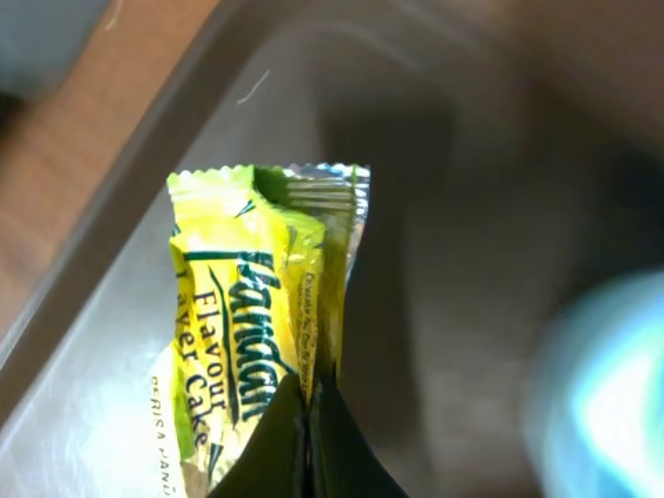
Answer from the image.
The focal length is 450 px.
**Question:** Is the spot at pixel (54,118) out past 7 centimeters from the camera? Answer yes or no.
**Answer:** yes

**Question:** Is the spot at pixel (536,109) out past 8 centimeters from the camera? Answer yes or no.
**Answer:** yes

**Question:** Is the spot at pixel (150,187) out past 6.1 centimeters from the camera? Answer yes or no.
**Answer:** yes

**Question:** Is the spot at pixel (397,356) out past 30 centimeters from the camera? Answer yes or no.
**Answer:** no

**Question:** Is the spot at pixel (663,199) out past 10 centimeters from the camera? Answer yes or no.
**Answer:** yes

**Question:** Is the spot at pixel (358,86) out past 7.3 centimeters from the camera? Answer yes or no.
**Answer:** yes

